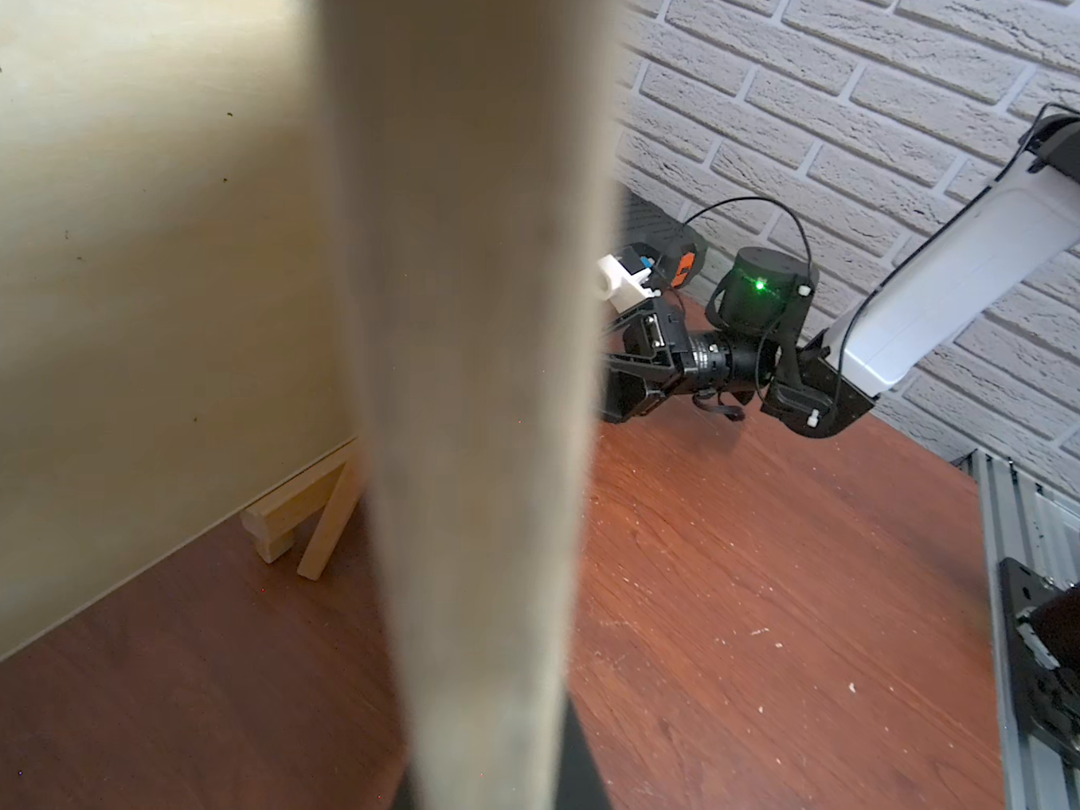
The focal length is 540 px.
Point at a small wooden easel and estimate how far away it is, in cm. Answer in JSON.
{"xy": [330, 522], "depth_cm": 32.7}
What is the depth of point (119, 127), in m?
0.189
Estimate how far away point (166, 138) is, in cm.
20.2
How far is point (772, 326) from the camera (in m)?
0.486
